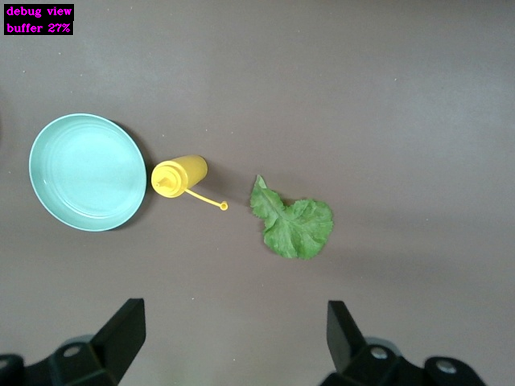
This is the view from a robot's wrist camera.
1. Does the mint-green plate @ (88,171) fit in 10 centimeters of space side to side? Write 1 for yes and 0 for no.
0
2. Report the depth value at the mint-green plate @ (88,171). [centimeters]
54 centimeters
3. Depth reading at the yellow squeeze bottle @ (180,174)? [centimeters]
39 centimeters
